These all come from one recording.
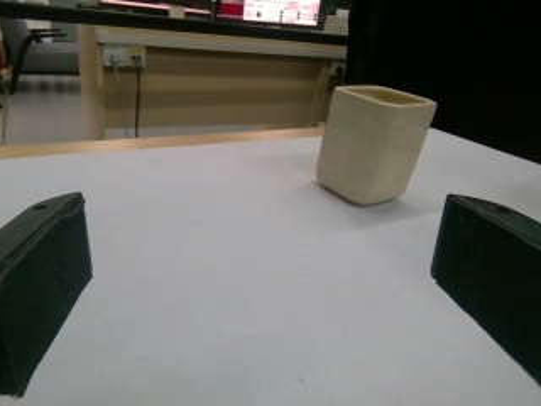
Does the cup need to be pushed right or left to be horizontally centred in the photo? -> Left
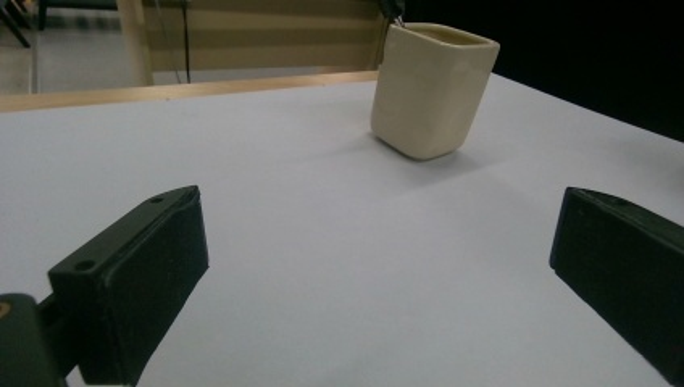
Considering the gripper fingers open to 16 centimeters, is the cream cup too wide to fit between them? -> Nope
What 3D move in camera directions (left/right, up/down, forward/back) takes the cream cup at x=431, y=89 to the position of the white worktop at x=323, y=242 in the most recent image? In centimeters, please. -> Left: 8.7 centimeters / down: 12.0 centimeters / back: 6.0 centimeters
